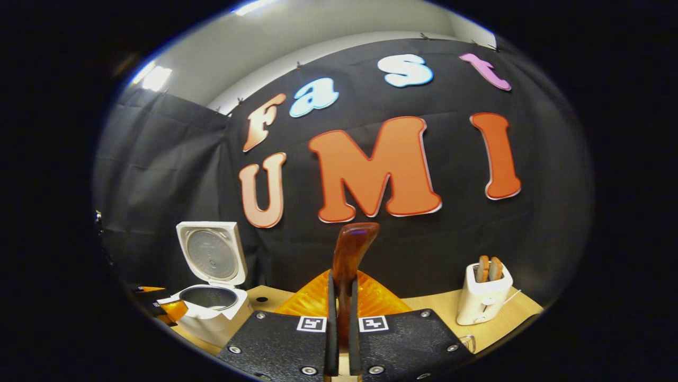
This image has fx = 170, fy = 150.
Can you estimate how far the spot at pixel (x=362, y=299) is from the spot at pixel (x=395, y=246)? In millimeters, please. Tell me briefly.
=> That's roughly 334 millimeters.
Looking at this photo, is the spot at pixel (x=217, y=157) farther from the camera than the spot at pixel (x=313, y=147)?
=> Yes.
Quick sanity check: the spot at pixel (x=362, y=299) more than 43 millimeters out from the camera?
=> Yes.
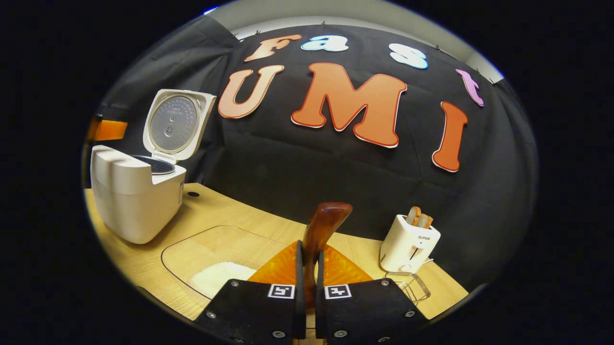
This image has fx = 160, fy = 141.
Can you estimate how far the spot at pixel (x=327, y=233) is from the spot at pixel (x=350, y=126)? In millimeters, please. Tell me briefly.
=> That's roughly 435 millimeters.
Looking at this photo, is the spot at pixel (x=408, y=229) farther from the camera than the spot at pixel (x=398, y=166)?
=> No.
Quick sanity check: the spot at pixel (x=333, y=109) more than 800 millimeters out from the camera?
=> No.
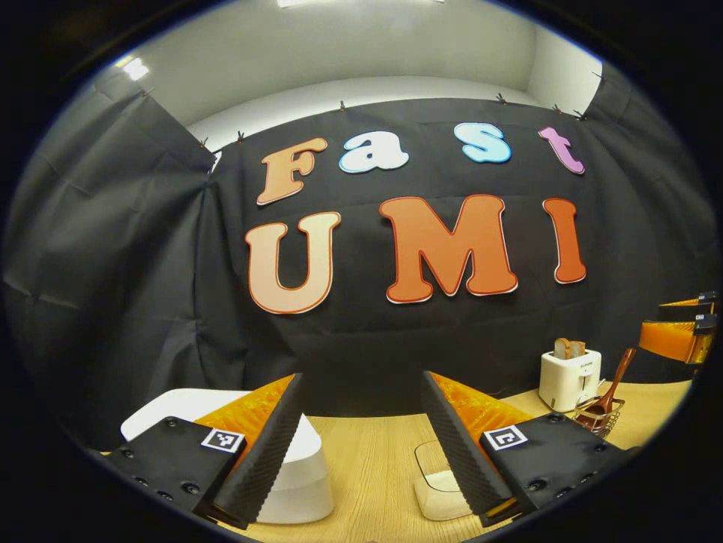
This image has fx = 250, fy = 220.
Can you estimate how far the spot at pixel (x=391, y=141) is from the spot at pixel (x=512, y=330)? In millimeters, please. Tell me briefly.
=> That's roughly 777 millimeters.
Looking at this photo, is the spot at pixel (x=181, y=273) farther from the camera than the spot at pixel (x=512, y=330)?
=> Yes.
Quick sanity check: the spot at pixel (x=429, y=293) more than 1300 millimeters out from the camera?
=> No.
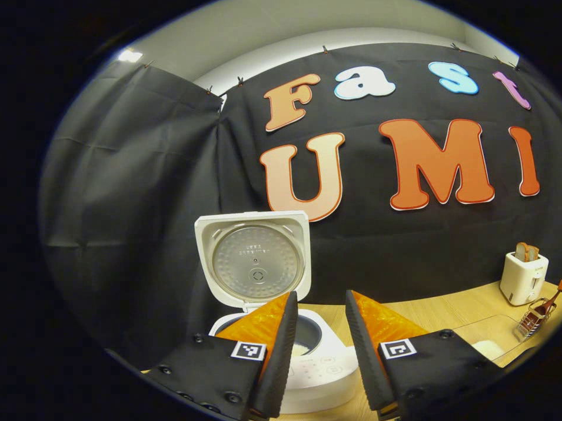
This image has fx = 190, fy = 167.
Can you estimate how far the spot at pixel (x=349, y=96) is from the spot at pixel (x=336, y=242)? In millimeters, please. Tell me briefly.
=> That's roughly 586 millimeters.
Looking at this photo, is the spot at pixel (x=362, y=277) farther from the camera than the spot at pixel (x=387, y=153)?
=> Yes.
Quick sanity check: the spot at pixel (x=386, y=127) more than 300 millimeters out from the camera?
=> Yes.
